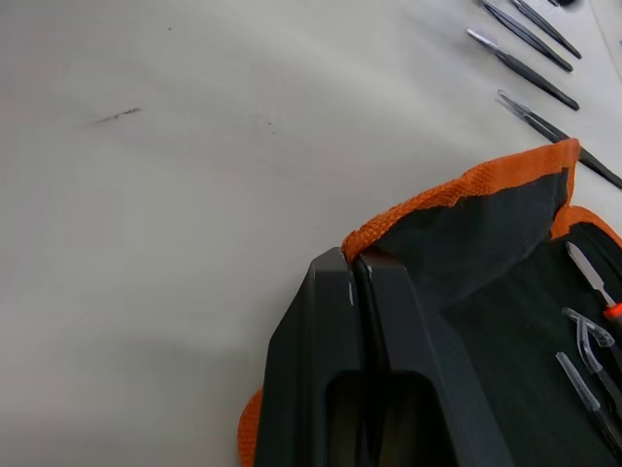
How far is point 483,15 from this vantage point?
11.16 inches

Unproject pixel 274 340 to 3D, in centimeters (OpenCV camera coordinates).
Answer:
(-0.6, 1.9, 6.7)

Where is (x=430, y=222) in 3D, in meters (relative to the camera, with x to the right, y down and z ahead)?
(0.039, -0.003, 0.123)

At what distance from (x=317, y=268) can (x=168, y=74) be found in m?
0.091

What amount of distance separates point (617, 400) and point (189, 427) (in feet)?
0.566

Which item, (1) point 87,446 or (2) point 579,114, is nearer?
(1) point 87,446

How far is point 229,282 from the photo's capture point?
103 mm

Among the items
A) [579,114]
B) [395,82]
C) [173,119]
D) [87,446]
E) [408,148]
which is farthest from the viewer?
[579,114]

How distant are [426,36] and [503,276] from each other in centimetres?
15.5

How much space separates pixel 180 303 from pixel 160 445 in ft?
0.103

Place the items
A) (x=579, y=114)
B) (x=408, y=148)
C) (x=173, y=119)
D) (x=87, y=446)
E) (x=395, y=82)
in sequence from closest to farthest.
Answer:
1. (x=87, y=446)
2. (x=173, y=119)
3. (x=408, y=148)
4. (x=395, y=82)
5. (x=579, y=114)

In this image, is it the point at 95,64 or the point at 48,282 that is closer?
the point at 48,282

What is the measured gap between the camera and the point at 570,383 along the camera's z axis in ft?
0.498

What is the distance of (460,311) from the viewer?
13.0cm

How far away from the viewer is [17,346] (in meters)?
0.077

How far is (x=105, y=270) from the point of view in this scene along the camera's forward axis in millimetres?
91

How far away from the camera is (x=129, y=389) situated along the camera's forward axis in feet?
0.270

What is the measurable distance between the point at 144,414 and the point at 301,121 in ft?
0.356

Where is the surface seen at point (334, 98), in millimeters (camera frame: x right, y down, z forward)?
(11, -55, 159)

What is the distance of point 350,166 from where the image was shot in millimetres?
143

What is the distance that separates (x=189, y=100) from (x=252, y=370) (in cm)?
8.8

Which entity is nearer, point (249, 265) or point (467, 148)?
point (249, 265)

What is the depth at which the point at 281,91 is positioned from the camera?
0.148 m
